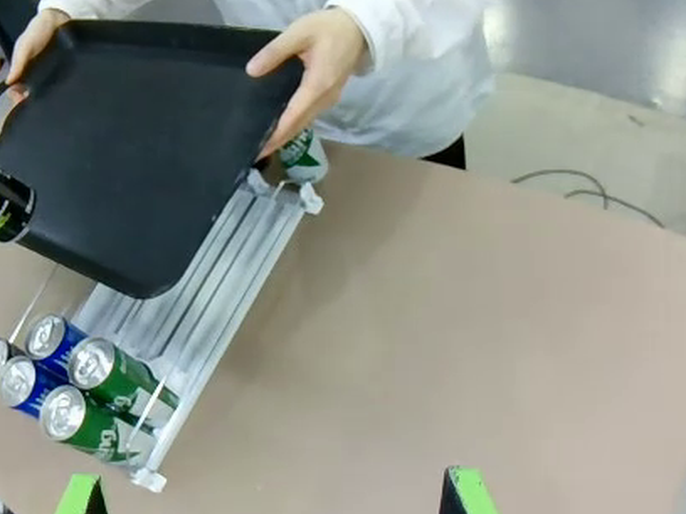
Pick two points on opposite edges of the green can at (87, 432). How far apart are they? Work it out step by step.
Real size ≈ 4.7 cm
Edge pixels: (75, 450), (105, 408)
Size in the image = sqrt((105 - 75)^2 + (450 - 408)^2) = 52 px
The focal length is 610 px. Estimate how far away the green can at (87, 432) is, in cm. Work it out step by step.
Distance from the camera = focal length * real size / size in the image = 610 * 4.7 / 52 = 55.1 cm
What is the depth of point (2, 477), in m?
0.68
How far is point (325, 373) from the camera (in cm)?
61.7
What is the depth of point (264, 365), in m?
0.64
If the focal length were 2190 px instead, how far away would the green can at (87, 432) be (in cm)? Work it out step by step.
Distance from the camera = focal length * real size / size in the image = 2190 * 4.7 / 52 = 197.9 cm
